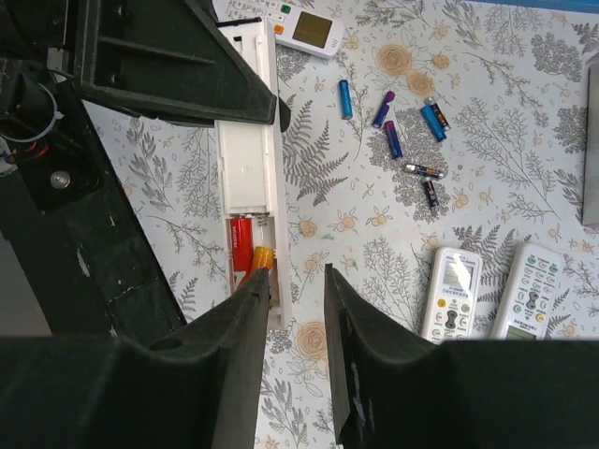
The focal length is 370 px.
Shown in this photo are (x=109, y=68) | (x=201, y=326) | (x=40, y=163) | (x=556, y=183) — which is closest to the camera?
(x=201, y=326)

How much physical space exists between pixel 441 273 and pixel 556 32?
0.335 metres

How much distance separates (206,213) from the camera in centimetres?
38.7

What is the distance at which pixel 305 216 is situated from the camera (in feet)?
1.291

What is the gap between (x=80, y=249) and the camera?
37.7 cm

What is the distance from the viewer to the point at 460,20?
433mm

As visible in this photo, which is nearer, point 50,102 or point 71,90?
point 50,102

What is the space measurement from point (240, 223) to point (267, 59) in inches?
3.06

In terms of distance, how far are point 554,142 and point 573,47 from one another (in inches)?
4.91

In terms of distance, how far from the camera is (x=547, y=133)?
0.422m

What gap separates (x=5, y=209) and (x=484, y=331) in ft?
1.703

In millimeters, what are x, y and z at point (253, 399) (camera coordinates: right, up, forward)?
(-13, -47, 100)

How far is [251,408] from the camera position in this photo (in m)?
0.095

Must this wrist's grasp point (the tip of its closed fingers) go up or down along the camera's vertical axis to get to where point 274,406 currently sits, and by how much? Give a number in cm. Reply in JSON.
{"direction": "down", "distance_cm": 16.0}

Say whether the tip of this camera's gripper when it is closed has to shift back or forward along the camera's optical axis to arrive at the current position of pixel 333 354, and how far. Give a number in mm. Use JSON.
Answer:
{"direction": "back", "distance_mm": 43}

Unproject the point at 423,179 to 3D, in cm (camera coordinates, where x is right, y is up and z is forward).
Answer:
(13.5, 5.4, 40.2)

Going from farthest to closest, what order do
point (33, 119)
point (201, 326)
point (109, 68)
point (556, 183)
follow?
point (556, 183), point (33, 119), point (109, 68), point (201, 326)

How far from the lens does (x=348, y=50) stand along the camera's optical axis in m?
0.420

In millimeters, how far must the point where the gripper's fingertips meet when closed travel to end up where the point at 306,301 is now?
240

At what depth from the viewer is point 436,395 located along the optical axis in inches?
1.47

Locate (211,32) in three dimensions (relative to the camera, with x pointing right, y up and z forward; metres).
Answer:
(-0.039, 0.087, 0.162)

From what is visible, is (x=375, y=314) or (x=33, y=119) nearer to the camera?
(x=375, y=314)

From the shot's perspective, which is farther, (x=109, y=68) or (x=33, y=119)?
(x=33, y=119)

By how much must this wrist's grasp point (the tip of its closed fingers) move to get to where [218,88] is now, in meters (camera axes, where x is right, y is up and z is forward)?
(-0.035, 0.083, 0.017)

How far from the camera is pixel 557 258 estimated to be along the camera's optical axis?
0.382m

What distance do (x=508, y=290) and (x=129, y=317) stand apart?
15.41 inches

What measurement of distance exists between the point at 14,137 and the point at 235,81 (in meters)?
0.322
